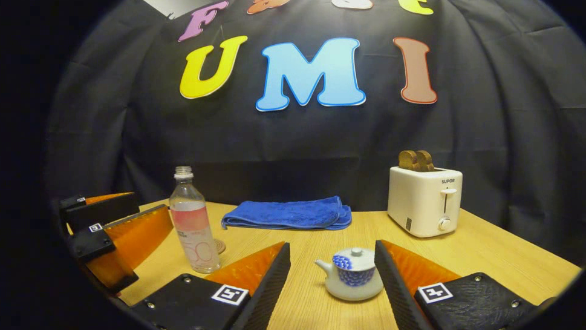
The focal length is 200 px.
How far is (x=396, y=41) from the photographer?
506 millimetres

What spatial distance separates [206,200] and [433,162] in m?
0.859

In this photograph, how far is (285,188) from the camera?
630 mm

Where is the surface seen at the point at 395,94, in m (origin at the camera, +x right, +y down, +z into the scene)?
(0.326, -0.266, 0.527)

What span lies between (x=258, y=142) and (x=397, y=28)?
738mm

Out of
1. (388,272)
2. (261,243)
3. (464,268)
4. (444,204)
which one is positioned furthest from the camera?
(261,243)

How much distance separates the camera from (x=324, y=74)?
567mm

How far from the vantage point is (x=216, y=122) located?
651 mm

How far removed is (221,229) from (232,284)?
43.2cm

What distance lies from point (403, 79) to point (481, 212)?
24.71 inches

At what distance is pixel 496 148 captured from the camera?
1.264ft

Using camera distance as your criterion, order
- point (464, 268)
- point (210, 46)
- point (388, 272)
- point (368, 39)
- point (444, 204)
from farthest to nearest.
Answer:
1. point (210, 46)
2. point (368, 39)
3. point (444, 204)
4. point (464, 268)
5. point (388, 272)

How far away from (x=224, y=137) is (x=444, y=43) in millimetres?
974

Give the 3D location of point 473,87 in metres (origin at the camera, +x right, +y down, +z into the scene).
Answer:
(0.655, -0.339, 0.430)

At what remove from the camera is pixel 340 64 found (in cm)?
55.5

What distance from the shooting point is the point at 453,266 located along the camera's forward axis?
0.201 metres

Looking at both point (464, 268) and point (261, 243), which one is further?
point (261, 243)

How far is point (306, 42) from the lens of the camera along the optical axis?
22.69 inches

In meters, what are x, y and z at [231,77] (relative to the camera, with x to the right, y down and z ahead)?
(-0.242, -0.360, 0.629)

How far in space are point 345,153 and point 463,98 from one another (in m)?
0.520

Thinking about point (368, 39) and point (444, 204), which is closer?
point (444, 204)

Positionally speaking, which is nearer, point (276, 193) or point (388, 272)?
point (388, 272)

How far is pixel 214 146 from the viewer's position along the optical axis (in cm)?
66.2
